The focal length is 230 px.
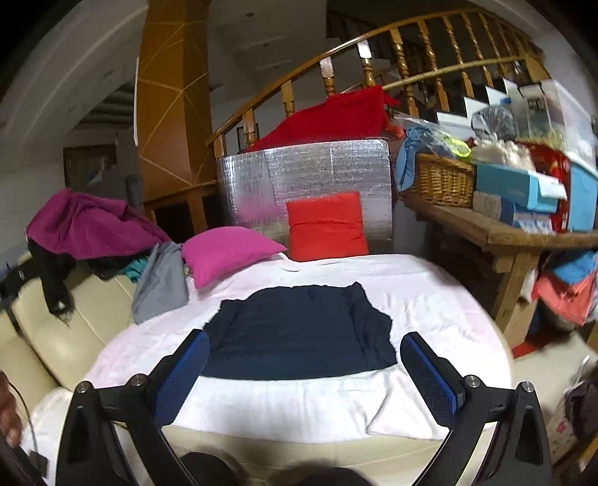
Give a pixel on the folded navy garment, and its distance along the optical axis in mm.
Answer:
(299, 329), 520 mm

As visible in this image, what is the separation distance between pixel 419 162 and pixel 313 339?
0.779 metres

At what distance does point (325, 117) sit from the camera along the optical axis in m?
1.093

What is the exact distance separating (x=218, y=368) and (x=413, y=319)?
517 mm

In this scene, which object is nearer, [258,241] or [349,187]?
[258,241]

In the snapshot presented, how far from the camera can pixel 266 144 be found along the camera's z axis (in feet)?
3.849

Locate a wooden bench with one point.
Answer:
(505, 232)

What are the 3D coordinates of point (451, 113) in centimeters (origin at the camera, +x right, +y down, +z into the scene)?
(95.1, -95.2, 100.4)

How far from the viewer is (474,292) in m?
0.787

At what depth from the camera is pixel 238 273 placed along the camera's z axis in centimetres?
93.5

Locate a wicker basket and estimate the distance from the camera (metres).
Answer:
[441, 183], 0.765 metres

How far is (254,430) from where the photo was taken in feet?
1.166

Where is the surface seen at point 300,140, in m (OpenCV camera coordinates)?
(-0.011, -0.674, 1.149)

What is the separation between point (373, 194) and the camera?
1214 mm

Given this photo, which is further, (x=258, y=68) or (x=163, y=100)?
(x=258, y=68)

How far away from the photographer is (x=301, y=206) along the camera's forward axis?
1.254 meters

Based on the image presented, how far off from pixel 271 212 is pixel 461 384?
4.384ft

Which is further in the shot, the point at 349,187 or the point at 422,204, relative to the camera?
the point at 349,187

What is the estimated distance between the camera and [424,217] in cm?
123.7

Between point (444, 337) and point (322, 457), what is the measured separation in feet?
1.338
